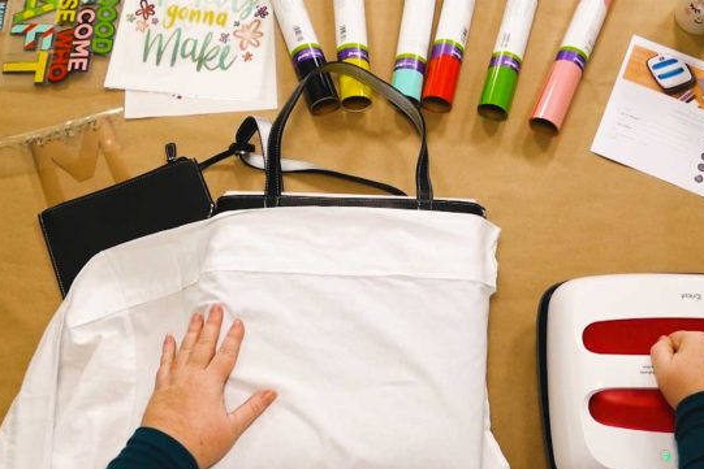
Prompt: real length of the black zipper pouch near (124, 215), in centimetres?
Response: around 20.2 centimetres

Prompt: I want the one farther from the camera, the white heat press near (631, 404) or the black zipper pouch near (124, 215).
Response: the black zipper pouch

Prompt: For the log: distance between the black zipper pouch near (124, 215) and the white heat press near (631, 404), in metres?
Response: around 0.611 metres

